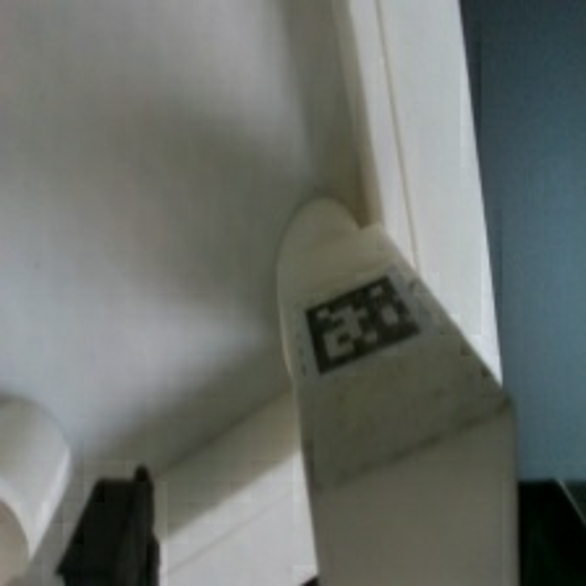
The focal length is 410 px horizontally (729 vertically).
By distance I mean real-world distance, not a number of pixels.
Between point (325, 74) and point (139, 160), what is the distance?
6.3 centimetres

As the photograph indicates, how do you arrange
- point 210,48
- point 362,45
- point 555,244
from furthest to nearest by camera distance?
1. point 555,244
2. point 210,48
3. point 362,45

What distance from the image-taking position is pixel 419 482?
6.5 cm

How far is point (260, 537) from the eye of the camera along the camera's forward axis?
0.439 feet

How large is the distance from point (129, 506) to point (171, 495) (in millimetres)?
72

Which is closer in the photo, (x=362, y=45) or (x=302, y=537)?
(x=362, y=45)

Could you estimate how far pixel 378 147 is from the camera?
11.6cm

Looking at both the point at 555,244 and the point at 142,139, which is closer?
the point at 142,139

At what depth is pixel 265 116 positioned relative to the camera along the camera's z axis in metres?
0.137

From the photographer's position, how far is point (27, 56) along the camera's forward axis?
127 millimetres

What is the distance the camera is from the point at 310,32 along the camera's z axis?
0.437 ft

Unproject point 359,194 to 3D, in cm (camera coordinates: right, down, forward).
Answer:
(2.2, -1.8, 14.4)

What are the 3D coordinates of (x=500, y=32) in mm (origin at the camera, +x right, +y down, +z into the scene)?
(69, -49, 141)

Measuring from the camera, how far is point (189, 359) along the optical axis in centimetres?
14.9

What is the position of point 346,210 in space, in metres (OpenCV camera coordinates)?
(0.017, -0.015, 0.143)

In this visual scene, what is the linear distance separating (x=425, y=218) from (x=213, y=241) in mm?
70

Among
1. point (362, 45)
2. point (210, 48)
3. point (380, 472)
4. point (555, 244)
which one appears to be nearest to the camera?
point (380, 472)

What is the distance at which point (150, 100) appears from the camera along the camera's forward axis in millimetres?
132

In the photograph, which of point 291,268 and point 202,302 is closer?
point 291,268

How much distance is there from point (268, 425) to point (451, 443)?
9.1cm

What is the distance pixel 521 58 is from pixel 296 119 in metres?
0.079

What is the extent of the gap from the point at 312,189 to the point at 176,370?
0.061 meters

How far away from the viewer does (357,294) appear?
0.329 ft
